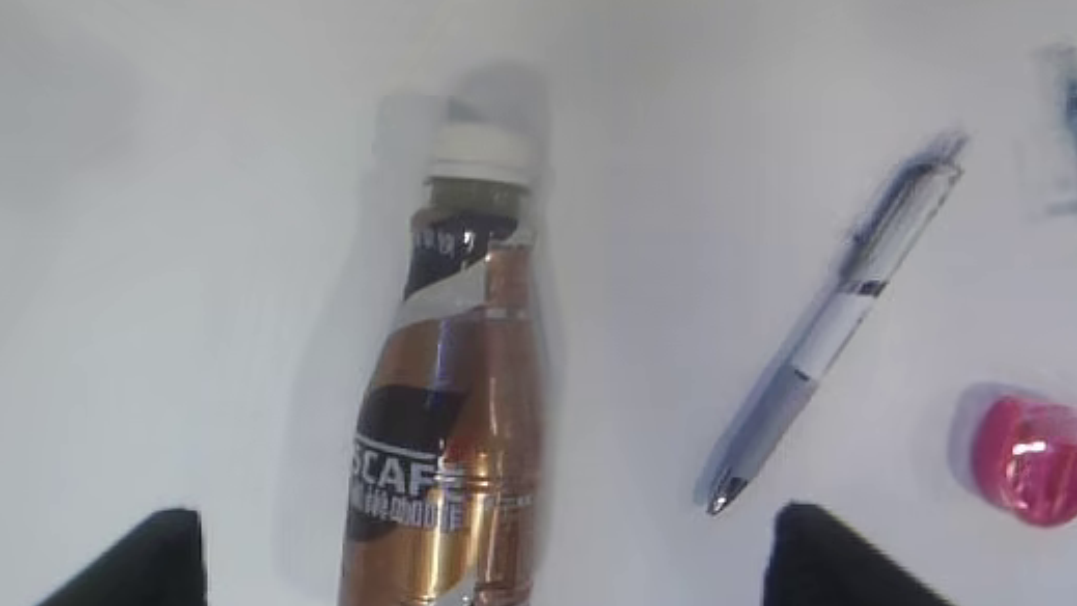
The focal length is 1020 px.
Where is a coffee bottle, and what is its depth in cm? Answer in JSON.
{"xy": [449, 472], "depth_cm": 28.2}
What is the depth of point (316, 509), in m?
0.34
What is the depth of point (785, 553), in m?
0.11
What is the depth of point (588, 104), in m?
0.33
